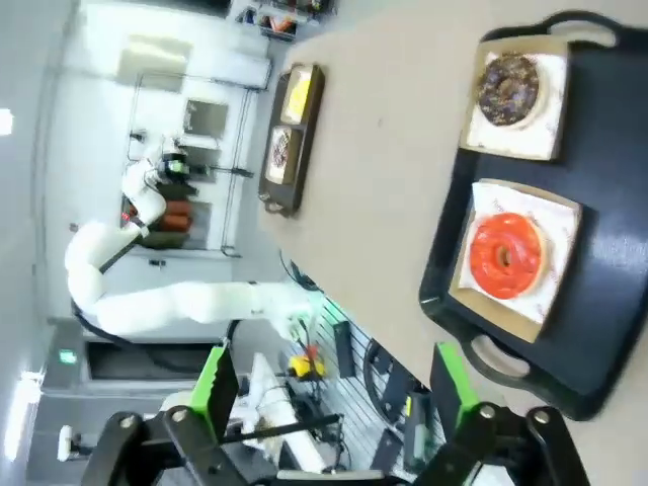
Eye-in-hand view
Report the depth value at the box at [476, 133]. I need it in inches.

15.8 inches

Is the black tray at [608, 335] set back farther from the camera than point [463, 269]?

no

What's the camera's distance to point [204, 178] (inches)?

158.5 inches

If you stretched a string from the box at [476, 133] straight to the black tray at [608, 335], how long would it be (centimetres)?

27.5 centimetres

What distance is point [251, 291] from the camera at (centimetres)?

105.3 centimetres

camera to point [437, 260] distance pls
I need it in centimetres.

46.6 centimetres

